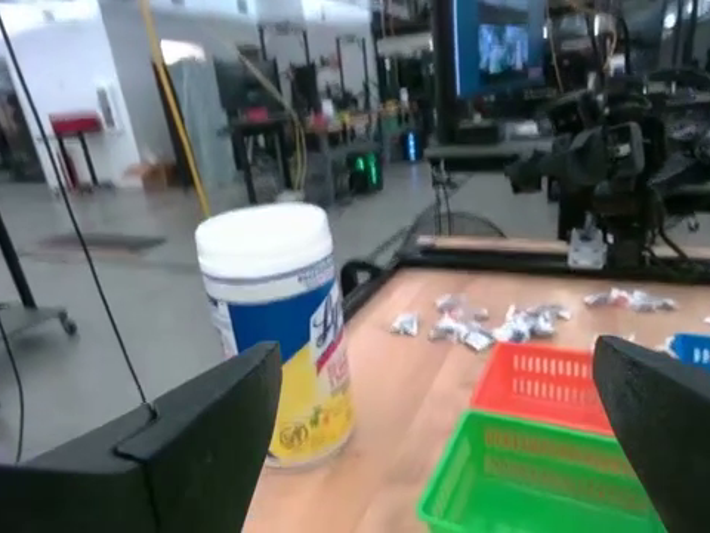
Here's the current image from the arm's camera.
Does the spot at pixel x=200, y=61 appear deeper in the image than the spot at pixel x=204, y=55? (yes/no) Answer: no
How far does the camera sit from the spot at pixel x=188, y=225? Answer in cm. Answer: about 381 cm
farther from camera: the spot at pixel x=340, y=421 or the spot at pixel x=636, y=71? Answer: the spot at pixel x=636, y=71
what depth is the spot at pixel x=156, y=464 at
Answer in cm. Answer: about 6 cm
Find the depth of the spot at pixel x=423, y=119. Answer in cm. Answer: about 444 cm
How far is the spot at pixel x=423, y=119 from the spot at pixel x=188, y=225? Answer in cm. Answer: about 229 cm
